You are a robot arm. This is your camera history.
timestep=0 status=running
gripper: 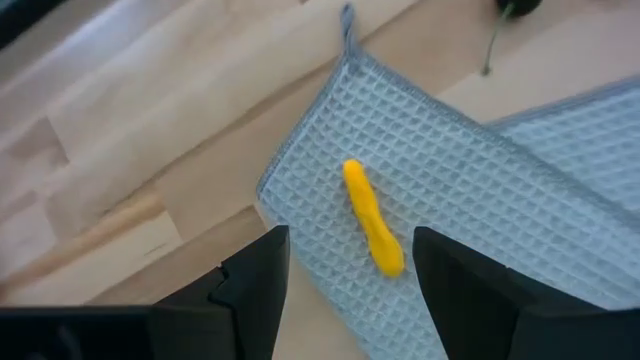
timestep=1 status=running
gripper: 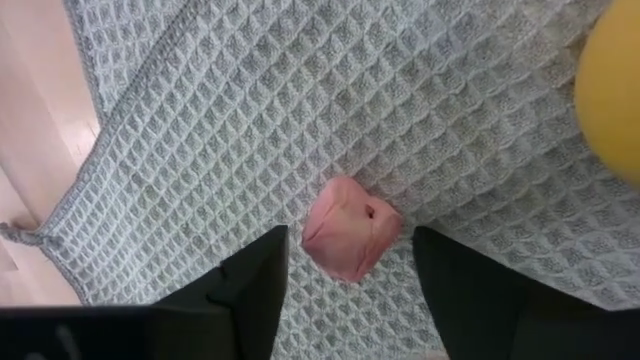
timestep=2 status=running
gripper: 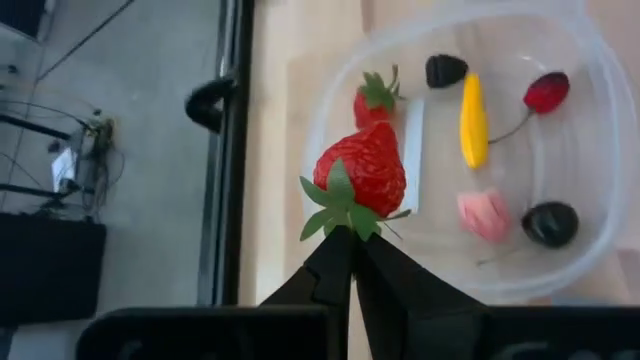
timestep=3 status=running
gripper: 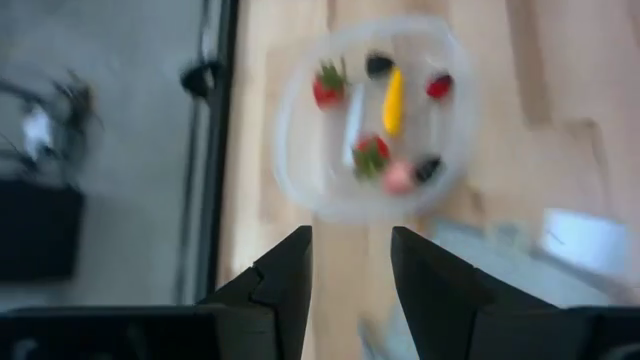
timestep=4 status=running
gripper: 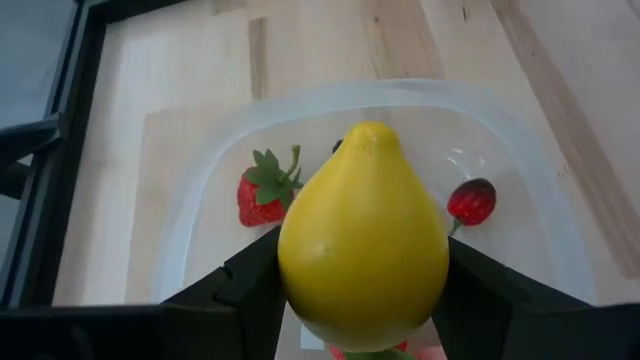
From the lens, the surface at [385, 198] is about 74 mm away.
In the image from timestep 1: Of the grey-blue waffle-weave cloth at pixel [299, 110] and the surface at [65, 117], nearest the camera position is the grey-blue waffle-weave cloth at pixel [299, 110].
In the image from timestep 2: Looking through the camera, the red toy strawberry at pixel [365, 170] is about 109 mm away.
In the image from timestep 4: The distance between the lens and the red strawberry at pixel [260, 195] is 158 mm.
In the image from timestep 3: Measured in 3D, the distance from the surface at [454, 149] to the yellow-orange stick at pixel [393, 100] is 68 mm.
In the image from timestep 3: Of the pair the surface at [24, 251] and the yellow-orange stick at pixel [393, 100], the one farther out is the surface at [24, 251].
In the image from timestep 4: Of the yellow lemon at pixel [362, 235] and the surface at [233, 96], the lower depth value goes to the yellow lemon at pixel [362, 235].
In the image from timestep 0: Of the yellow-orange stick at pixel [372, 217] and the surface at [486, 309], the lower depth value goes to the surface at [486, 309].
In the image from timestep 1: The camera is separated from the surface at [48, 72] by 129 mm.
